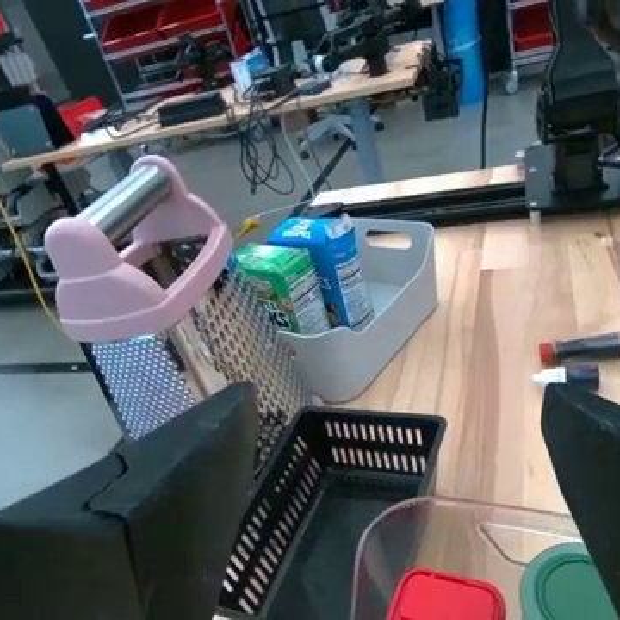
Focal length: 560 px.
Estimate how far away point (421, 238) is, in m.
0.569
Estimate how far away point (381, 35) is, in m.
2.010
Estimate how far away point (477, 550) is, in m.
0.262
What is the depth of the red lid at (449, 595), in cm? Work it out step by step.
Real size ≈ 4.6 cm
Opposite edges: (396, 595), (502, 595)
Size in the image = 502 - 396 = 106 px
Depth = focal length × real size / size in the image = 560 × 4.6 / 106 = 24.3 cm
